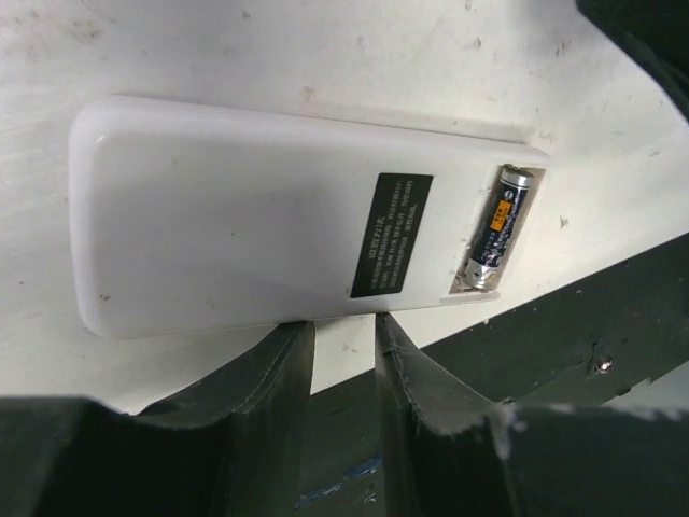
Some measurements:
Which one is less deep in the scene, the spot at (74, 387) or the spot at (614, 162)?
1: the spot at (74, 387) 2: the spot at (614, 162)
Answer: 1
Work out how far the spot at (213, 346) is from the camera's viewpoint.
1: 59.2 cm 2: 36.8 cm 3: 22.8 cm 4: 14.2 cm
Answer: 4
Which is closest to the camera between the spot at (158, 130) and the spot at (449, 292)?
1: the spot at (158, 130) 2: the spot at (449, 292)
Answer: 1
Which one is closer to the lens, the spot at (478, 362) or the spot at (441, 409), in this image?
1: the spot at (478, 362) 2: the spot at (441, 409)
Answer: 2
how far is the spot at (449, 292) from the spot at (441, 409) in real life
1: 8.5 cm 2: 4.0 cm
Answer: 1
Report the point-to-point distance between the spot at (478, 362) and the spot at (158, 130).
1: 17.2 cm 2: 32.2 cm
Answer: 1
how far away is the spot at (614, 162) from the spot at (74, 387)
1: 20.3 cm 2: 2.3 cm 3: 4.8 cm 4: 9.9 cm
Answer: 1
